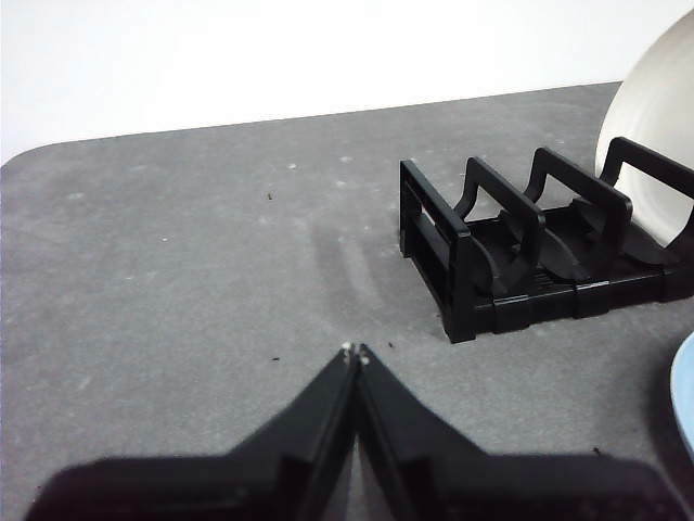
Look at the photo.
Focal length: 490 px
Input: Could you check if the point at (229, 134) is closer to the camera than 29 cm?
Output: nope
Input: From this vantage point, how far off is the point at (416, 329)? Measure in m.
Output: about 0.320 m
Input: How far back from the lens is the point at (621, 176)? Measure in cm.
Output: about 39.5 cm
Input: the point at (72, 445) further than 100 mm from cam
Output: yep
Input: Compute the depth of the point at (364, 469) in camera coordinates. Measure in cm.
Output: about 11.0 cm
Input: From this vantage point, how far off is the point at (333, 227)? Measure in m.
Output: about 0.445 m
